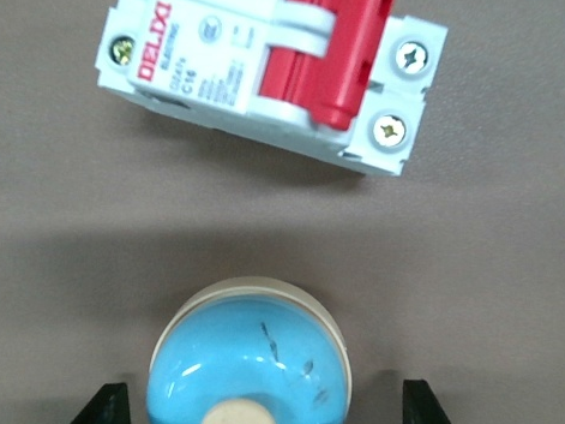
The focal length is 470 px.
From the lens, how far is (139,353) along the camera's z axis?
156 millimetres

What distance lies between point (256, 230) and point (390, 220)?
1.74 inches

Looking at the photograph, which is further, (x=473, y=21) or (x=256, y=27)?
(x=473, y=21)

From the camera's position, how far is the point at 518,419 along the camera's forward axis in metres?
0.15

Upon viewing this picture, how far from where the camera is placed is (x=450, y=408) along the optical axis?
0.508 ft

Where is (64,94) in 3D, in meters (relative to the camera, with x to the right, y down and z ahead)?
(-0.070, -0.038, 0.151)

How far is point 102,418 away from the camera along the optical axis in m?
0.13

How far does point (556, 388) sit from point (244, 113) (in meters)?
0.14

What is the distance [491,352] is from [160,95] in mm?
132

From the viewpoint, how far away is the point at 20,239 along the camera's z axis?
0.506 ft

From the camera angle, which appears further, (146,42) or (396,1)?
(396,1)

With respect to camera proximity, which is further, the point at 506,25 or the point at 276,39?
the point at 506,25

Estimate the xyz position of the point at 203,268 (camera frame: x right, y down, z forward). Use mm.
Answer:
(-26, 19, 154)

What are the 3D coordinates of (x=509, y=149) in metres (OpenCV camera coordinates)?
(0.074, -0.020, 0.149)

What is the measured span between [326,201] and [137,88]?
7.7 centimetres

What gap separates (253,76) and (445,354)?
11.7 centimetres

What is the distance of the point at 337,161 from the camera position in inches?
5.06

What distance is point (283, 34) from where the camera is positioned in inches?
3.32

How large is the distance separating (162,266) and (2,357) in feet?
0.21

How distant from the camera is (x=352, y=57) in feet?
0.26

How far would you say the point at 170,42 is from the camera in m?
0.09
